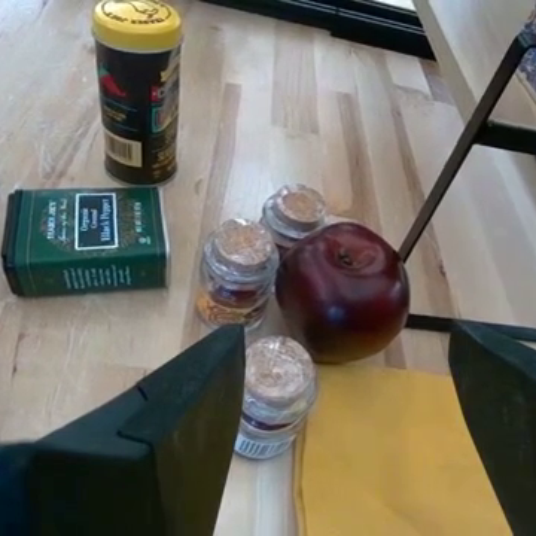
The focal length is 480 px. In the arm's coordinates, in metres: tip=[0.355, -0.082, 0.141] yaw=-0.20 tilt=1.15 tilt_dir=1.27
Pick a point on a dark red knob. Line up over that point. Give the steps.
Dark red knob: pixel (341, 291)
Where the gripper would land: (247, 534)
Offset right in the image ≈ 0.025 m
Offset up in the image ≈ 0.087 m
Image right, in the arm's axes = (cos(yaw), sin(yaw)) = (cos(-0.20), sin(-0.20)) = (0.980, -0.199)
Image up, in the arm's axes = (-sin(yaw), cos(yaw)) = (0.199, 0.980)
Move = offset right × image right + offset up × image up = 0.025 × (0.980, -0.199) + 0.087 × (0.199, 0.980) = (0.042, 0.080) m
Goal = tip + move = (0.355, -0.082) + (0.042, 0.080) = (0.397, -0.002) m
Distance to move = √(0.042² + 0.080²) = 0.090 m
Already lined up (within 0.02 m)? 0.090 ≥ 0.02, so no
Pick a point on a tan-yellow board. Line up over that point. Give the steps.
Tan-yellow board: pixel (393, 462)
Where the gripper would land: (247, 534)
Offset right in the image ≈ 0.069 m
Offset up in the image ≈ 0.035 m
Image right, in the arm's axes = (cos(yaw), sin(yaw)) = (cos(-0.20), sin(-0.20)) = (0.980, -0.199)
Image up, in the arm's axes = (-sin(yaw), cos(yaw)) = (0.199, 0.980)
Move = offset right × image right + offset up × image up = 0.069 × (0.980, -0.199) + 0.035 × (0.199, 0.980) = (0.075, 0.021) m
Goal = tip + move = (0.355, -0.082) + (0.075, 0.021) = (0.430, -0.061) m
Distance to move = √(0.075² + 0.021²) = 0.078 m
Already lined up (within 0.02 m)? 0.078 ≥ 0.02, so no
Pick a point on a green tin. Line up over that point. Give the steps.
Green tin: pixel (84, 235)
Where the gripper would land: (247, 534)
Offset right in the image ≈ -0.104 m
Offset up in the image ≈ 0.126 m
Image right, in the arm's axes = (cos(yaw), sin(yaw)) = (cos(-0.20), sin(-0.20)) = (0.980, -0.199)
Image up, in the arm's axes = (-sin(yaw), cos(yaw)) = (0.199, 0.980)
Move = offset right × image right + offset up × image up = -0.104 × (0.980, -0.199) + 0.126 × (0.199, 0.980) = (-0.077, 0.144) m
Goal = tip + move = (0.355, -0.082) + (-0.077, 0.144) = (0.278, 0.062) m
Distance to move = √((-0.077)² + 0.144²) = 0.163 m
Already lined up (within 0.02 m)? 0.163 ≥ 0.02, so no
